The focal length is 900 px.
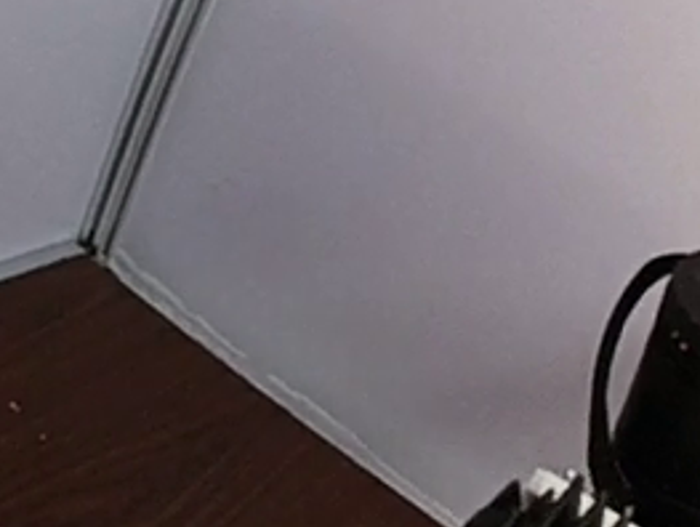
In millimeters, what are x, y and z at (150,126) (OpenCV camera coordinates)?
(-200, -137, 878)

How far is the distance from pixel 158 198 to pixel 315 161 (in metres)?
0.189

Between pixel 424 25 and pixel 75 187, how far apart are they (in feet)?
1.238

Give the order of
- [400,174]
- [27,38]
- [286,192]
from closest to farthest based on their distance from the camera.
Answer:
1. [27,38]
2. [400,174]
3. [286,192]

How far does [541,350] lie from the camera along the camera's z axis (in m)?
0.752

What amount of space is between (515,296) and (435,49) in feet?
0.722

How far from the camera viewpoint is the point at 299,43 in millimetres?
796

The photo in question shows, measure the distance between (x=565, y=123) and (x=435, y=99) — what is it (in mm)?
114

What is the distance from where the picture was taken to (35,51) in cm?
69.9

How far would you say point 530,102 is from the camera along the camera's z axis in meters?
0.714

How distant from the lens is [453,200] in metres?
0.761

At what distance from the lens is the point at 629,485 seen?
0.238 metres

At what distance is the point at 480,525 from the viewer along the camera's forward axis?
14.6cm

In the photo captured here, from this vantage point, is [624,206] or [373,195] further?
[373,195]

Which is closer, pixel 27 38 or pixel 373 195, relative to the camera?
pixel 27 38

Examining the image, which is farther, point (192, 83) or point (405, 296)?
point (192, 83)

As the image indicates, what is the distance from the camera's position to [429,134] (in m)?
0.758

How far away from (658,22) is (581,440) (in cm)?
35.8

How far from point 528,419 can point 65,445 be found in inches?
15.43

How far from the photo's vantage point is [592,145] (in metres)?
0.698

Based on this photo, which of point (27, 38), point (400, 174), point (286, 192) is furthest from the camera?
point (286, 192)

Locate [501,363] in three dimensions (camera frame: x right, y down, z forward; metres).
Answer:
(0.132, 0.087, 0.771)

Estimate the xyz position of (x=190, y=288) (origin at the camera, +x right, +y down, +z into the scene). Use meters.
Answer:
(-0.163, 0.026, 0.905)
